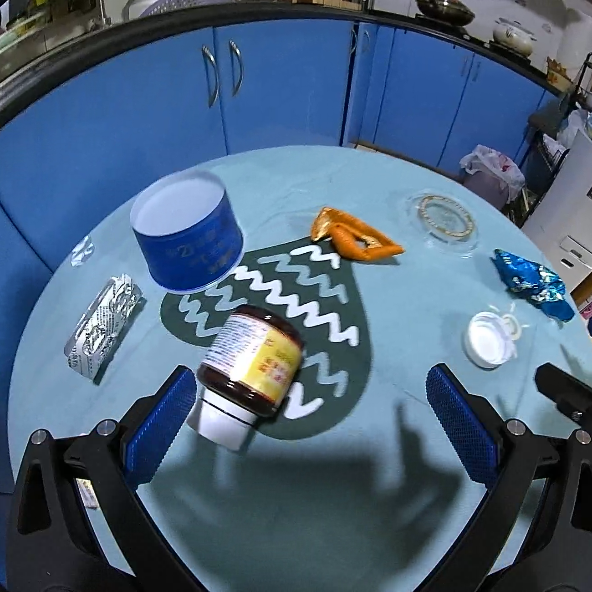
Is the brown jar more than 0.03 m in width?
yes
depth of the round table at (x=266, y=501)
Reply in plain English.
I'd estimate 0.118 m.
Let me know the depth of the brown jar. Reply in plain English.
About 0.119 m.
